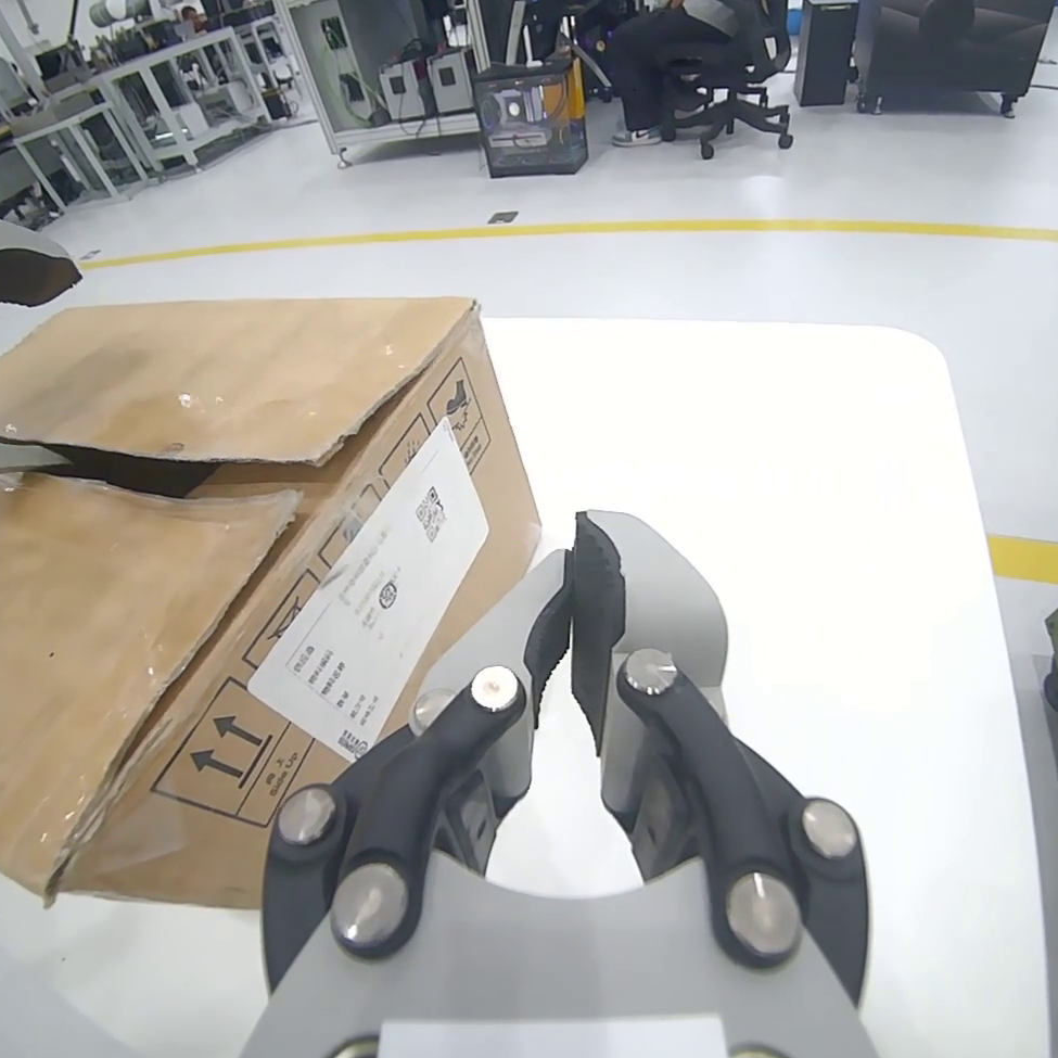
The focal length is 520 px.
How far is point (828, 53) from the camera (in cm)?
244.9
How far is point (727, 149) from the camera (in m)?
2.359
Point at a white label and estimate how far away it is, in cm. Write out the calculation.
Pixel: (381, 609)
Endpoints: (299, 727), (475, 490)
Apparent size = sqrt((475 - 299)^2 + (727 - 490)^2) = 295 px
Actual size ≈ 12.5 cm
Distance = focal length * actual size / apparent size = 520 * 12.5 / 295 = 22.0 cm
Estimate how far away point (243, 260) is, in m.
2.385
